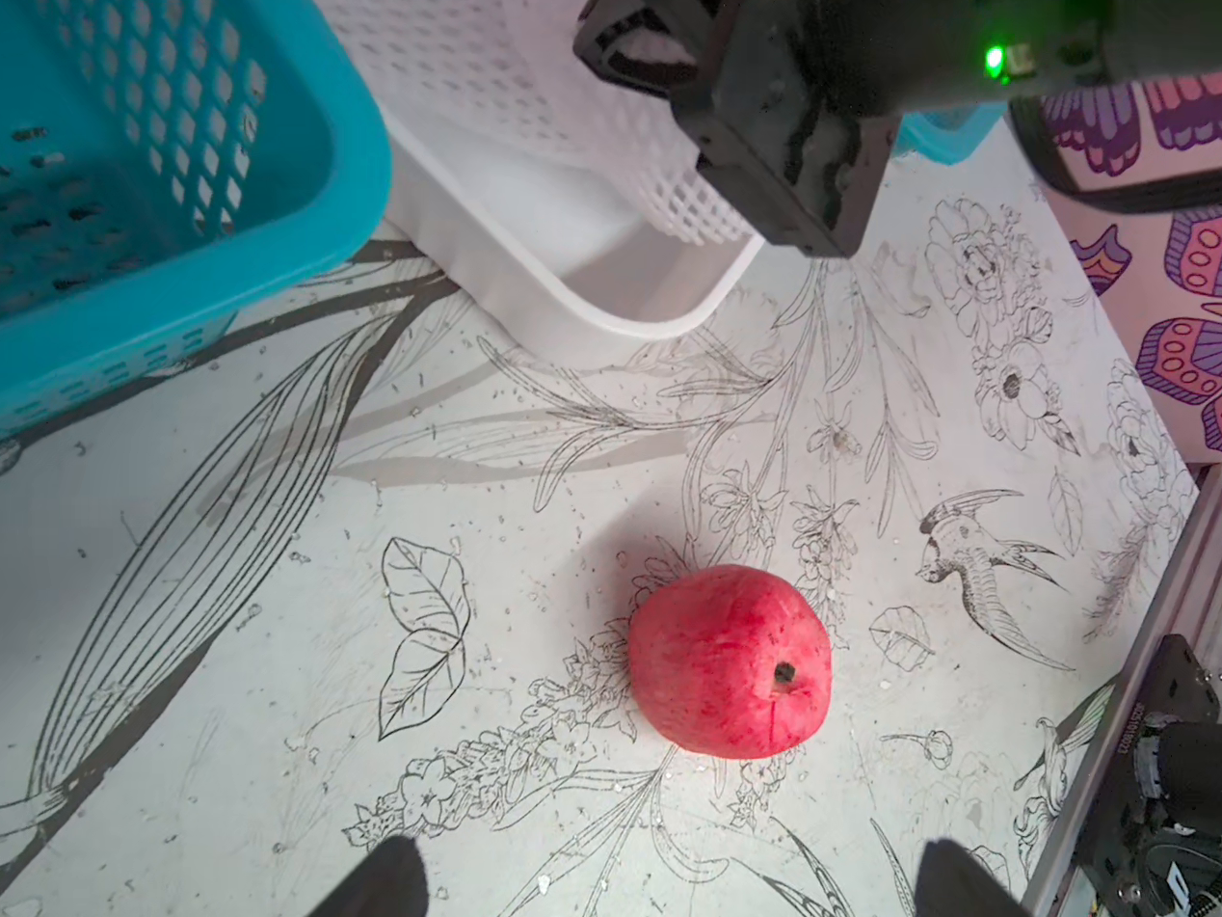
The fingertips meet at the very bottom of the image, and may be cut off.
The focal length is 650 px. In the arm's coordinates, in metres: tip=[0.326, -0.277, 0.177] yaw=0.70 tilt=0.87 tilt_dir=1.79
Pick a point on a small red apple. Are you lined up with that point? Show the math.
Small red apple: at (729, 637)
Going straight down, the gripper lands at: (454, 776)
Offset right in the image ≈ 0.076 m
Offset up in the image ≈ 0.043 m
Image right, in the arm's axes = (cos(yaw), sin(yaw)) = (cos(0.70), sin(0.70)) = (0.765, 0.644)
Image up, in the arm's axes = (-sin(yaw), cos(yaw)) = (-0.644, 0.765)
Move = offset right · image right + offset up · image up = 0.076 · (0.765, 0.644) + 0.043 · (-0.644, 0.765) = (0.030, 0.082) m
Target = tip + move = (0.326, -0.277) + (0.030, 0.082) = (0.356, -0.195) m
Length of the move = √(0.030² + 0.082²) = 0.087 m
Lined up (within 0.02 m)? 0.087 ≥ 0.02, so no
